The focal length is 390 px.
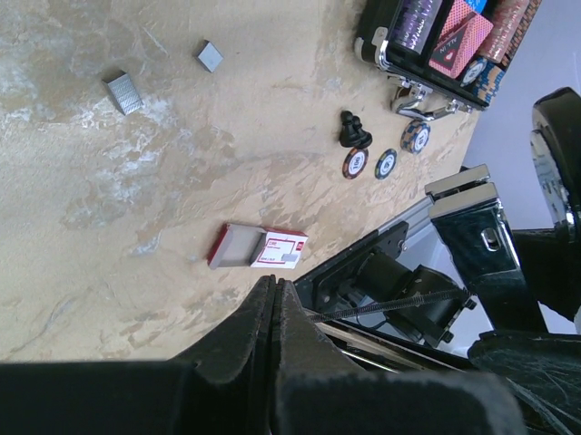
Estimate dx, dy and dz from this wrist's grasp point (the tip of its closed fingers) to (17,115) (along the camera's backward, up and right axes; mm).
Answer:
(-44, 76, -128)

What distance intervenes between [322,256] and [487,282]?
1.249 feet

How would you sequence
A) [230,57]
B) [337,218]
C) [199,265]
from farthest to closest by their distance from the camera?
[337,218] > [199,265] > [230,57]

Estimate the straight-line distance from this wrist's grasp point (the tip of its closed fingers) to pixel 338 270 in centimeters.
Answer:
36.1

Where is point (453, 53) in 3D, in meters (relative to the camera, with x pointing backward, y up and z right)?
(-0.412, 0.175, 0.174)

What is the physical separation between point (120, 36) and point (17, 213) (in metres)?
0.111

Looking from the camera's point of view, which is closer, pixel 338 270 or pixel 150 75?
pixel 150 75

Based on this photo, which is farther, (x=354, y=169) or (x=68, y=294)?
(x=354, y=169)

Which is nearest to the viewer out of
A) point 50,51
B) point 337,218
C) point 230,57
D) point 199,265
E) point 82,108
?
point 50,51

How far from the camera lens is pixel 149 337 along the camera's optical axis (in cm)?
33.5

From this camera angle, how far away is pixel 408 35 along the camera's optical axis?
31.2 centimetres

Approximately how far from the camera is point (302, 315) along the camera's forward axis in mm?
102

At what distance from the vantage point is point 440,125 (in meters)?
0.533

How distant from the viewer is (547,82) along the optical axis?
0.559 meters

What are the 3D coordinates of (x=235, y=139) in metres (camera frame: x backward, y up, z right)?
(-0.295, 0.059, -0.041)

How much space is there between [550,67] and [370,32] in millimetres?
395

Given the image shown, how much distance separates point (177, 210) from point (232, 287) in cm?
12.3

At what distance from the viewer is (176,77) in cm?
23.9

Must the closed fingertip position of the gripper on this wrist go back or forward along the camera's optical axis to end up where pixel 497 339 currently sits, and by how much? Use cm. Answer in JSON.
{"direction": "back", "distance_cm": 4.1}

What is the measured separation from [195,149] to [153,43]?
2.96 inches

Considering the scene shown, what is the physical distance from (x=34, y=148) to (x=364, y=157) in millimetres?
313

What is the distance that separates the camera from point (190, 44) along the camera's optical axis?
0.771ft

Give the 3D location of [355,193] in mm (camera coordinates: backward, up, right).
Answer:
(-460, 28, 77)

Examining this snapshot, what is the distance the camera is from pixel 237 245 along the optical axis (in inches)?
13.82

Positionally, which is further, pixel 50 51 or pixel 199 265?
pixel 199 265

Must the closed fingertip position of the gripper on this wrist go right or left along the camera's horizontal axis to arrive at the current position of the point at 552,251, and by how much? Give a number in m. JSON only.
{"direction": "right", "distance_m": 0.094}

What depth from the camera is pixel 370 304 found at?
1.682 ft
